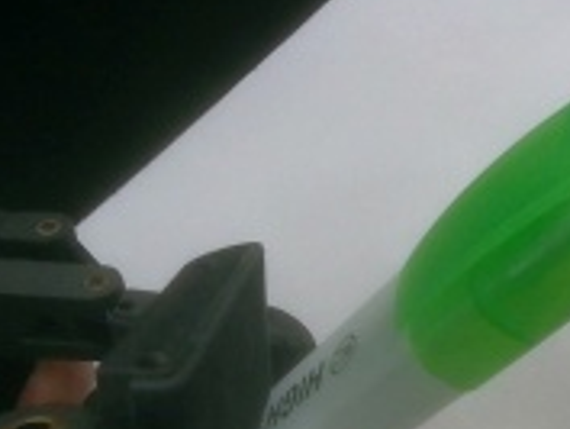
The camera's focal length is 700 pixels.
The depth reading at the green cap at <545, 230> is 6.3 centimetres.
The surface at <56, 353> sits 15.2 centimetres from the camera.
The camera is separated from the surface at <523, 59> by 32.1 centimetres.
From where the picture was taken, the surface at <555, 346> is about 20.5 centimetres away.
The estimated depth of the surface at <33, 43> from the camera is 71.1 centimetres.
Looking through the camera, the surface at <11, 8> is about 69.0 centimetres away.
